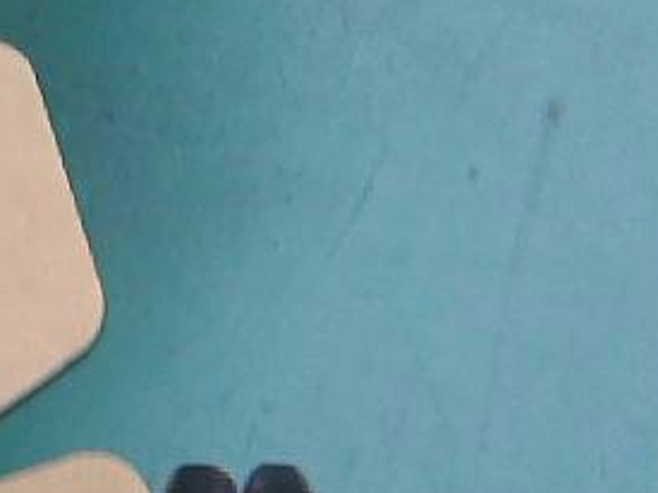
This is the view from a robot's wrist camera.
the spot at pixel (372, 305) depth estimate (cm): 38.9
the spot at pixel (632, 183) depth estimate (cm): 41.1
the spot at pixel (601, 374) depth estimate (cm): 38.2
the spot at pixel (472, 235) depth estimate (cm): 40.2
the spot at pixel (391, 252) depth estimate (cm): 39.8
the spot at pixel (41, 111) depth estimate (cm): 41.8
